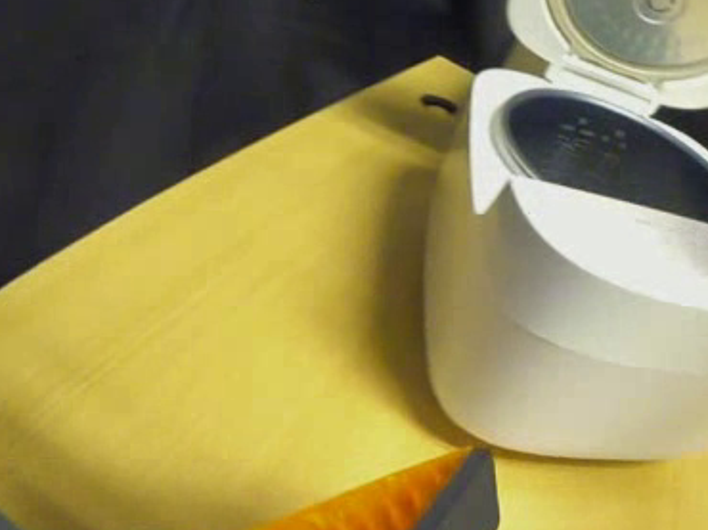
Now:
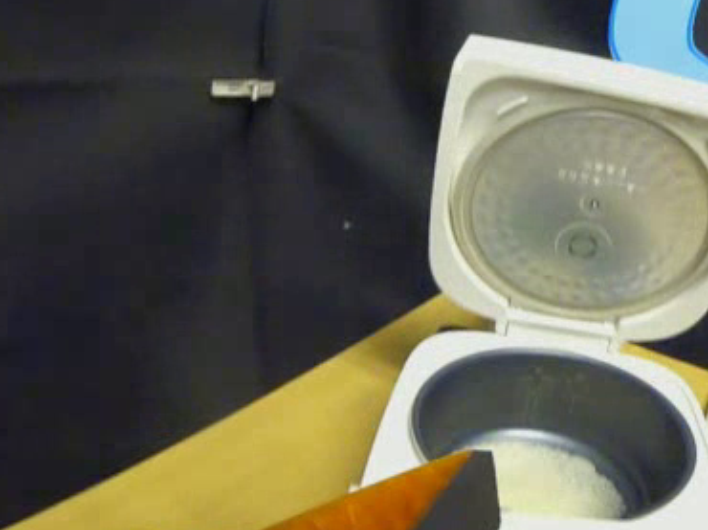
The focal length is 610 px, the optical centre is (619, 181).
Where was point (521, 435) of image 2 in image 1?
[540, 193]
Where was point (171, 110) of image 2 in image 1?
out of view
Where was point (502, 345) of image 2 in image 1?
[555, 87]
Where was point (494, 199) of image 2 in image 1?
out of view
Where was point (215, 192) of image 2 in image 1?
out of view
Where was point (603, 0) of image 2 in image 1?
out of view
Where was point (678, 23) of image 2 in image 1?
out of view
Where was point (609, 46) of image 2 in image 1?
out of view
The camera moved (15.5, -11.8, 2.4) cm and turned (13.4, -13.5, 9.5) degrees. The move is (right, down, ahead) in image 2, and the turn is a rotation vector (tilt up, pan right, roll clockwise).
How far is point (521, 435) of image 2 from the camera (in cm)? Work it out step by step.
Match in image 1: (540, 193)
Lens distortion: too large to triangulate
Estimated depth ≈ 49.3 cm
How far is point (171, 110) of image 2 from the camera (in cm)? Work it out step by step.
Match in image 1: out of view, so can't triangulate
Estimated depth ≈ 68.0 cm
